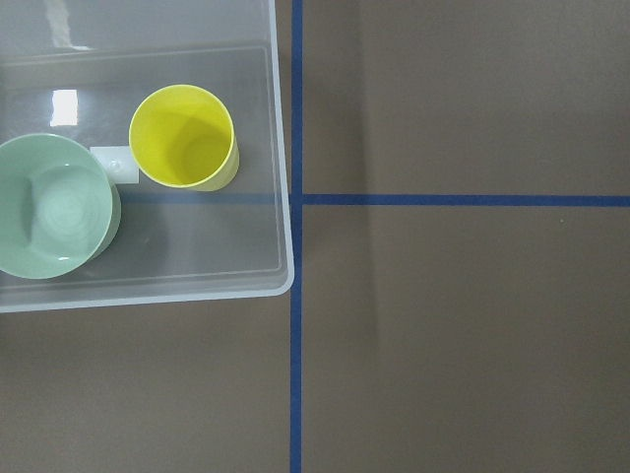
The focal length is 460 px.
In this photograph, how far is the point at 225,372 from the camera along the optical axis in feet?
1.31

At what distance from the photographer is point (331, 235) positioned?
404 mm

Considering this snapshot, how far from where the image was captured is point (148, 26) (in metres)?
0.41

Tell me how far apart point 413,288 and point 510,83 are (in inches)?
8.02

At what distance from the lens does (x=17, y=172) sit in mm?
395

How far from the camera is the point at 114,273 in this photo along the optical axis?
1.315ft

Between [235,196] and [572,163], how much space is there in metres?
0.30

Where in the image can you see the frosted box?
(148, 296)

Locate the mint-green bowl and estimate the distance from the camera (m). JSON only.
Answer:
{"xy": [54, 207], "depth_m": 0.401}

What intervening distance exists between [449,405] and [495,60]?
1.014 ft

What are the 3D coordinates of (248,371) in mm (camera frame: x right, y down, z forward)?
(-58, 115, 398)

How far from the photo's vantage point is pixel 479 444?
1.302ft

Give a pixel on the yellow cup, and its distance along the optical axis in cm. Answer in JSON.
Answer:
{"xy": [185, 136], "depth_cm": 39.5}

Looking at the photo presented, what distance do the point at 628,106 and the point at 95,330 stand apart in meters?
0.51

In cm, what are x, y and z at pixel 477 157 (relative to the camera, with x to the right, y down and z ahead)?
(14.5, -7.3, 40.8)

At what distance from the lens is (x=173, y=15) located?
410 millimetres

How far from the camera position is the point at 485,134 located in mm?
409
